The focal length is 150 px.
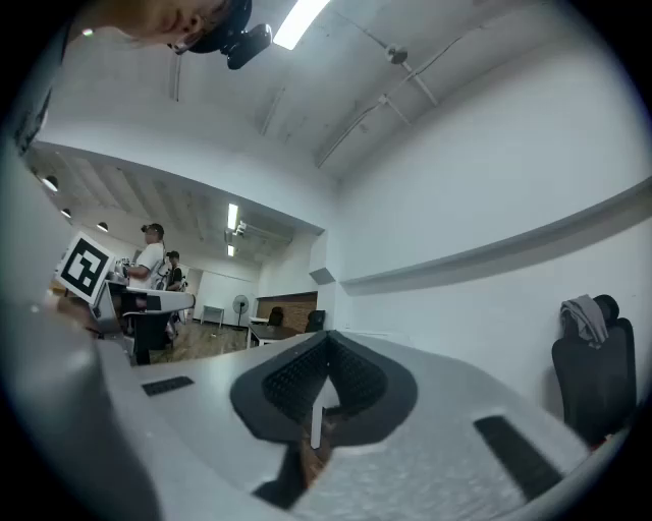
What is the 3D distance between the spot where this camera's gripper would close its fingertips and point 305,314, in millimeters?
2635

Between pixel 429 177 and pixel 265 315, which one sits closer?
pixel 429 177

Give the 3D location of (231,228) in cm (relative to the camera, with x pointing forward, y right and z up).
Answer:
(353.4, -241.3, 72.1)

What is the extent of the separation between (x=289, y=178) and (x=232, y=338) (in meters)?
4.708

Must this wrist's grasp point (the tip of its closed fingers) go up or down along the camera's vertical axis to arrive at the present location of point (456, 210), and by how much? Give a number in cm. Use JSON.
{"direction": "up", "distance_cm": 36.0}

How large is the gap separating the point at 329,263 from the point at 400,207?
36.60 inches

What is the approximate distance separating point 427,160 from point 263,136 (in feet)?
6.672

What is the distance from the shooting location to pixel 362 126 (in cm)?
144.3

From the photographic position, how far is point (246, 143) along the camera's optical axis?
1.557 metres

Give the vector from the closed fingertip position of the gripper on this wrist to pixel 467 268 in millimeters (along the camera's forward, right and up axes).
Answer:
(696, 935, -23)

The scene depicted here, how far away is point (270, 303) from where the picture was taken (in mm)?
4676

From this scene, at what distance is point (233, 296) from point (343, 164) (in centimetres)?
666.1

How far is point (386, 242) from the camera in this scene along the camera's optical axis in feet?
4.176

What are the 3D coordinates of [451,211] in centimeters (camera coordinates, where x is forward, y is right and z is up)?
(84.0, 84.2, 30.6)

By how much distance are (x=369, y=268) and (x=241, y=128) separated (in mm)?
2397

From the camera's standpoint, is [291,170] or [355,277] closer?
[355,277]

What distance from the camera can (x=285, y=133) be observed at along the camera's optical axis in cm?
179.4

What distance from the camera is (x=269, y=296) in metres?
4.392

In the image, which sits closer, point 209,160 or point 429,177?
point 429,177

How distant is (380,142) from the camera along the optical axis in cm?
159.9

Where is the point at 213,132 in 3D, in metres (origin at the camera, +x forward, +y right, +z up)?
(1.333, -1.401, 1.542)

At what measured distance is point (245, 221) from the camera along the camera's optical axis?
3480mm

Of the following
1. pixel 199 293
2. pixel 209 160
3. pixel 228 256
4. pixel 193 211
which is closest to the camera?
pixel 209 160

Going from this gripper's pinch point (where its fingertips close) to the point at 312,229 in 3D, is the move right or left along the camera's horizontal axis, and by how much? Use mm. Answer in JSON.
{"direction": "left", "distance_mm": 173}

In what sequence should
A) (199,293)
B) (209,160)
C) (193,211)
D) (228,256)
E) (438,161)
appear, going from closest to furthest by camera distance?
1. (438,161)
2. (209,160)
3. (193,211)
4. (199,293)
5. (228,256)

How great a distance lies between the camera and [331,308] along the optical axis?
5.358 feet

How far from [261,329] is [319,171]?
2593 mm
